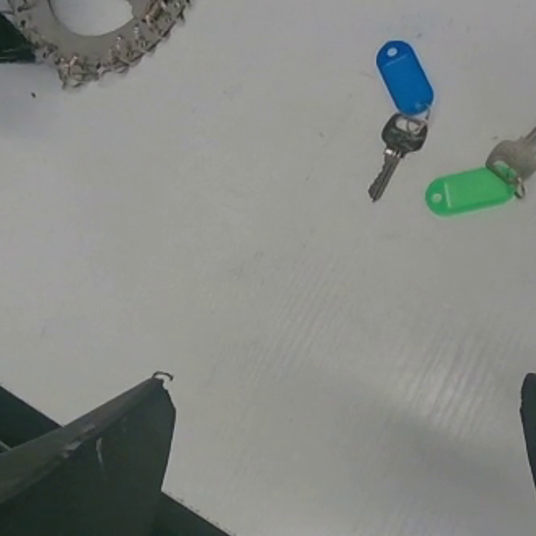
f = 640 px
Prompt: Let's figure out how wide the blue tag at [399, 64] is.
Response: ~2.2cm

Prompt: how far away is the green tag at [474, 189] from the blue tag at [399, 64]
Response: ~8.7cm

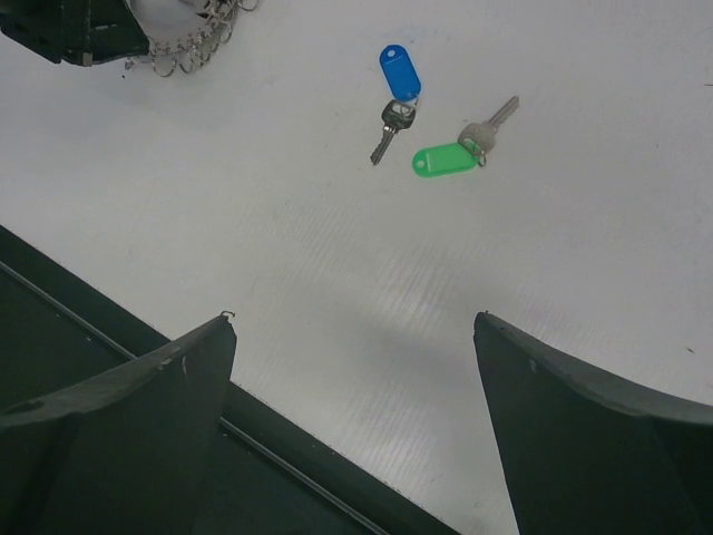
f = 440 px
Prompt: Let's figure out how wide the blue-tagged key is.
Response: ~2.2cm

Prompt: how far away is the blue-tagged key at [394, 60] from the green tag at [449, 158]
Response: ~9.0cm

